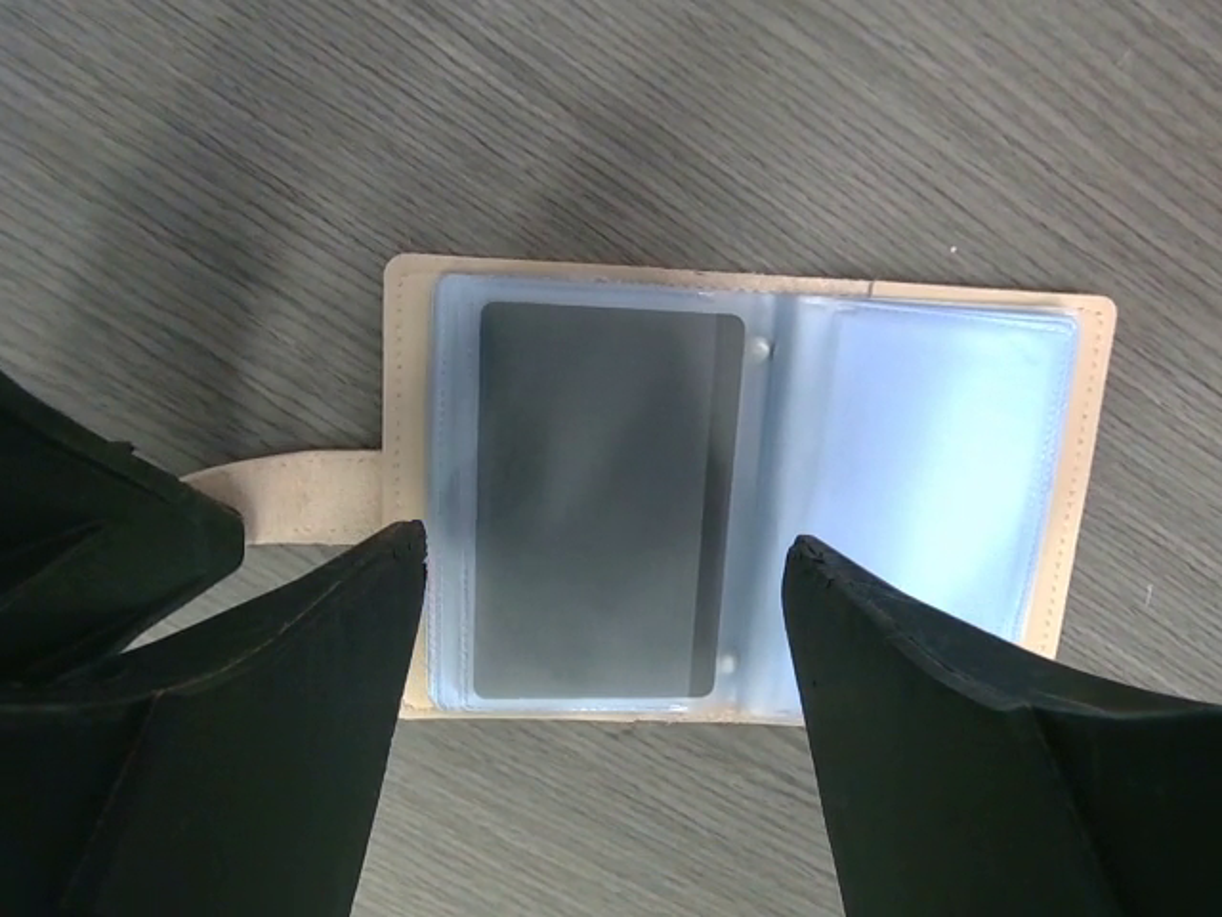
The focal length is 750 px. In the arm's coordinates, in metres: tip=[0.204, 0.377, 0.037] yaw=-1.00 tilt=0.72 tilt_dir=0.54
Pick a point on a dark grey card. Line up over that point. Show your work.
Dark grey card: pixel (608, 405)
Spot straight below the gripper: (599, 531)
Error right in the picture: about 0.002 m
Error up in the picture: about 0.027 m
Picture right, in the arm's axes = (cos(yaw), sin(yaw)) = (cos(-1.00), sin(-1.00)) = (0.540, -0.841)
Picture up, in the arm's axes = (-sin(yaw), cos(yaw)) = (0.841, 0.540)
Move = error right * picture right + error up * picture up = 0.002 * (0.540, -0.841) + 0.027 * (0.841, 0.540) = (0.024, 0.013) m
New position = tip + move = (0.204, 0.377) + (0.024, 0.013) = (0.228, 0.390) m
Length of the move = sqrt(0.024^2 + 0.013^2) = 0.027 m
Already lined up (within 0.02 m)? 0.027 >= 0.02, so no
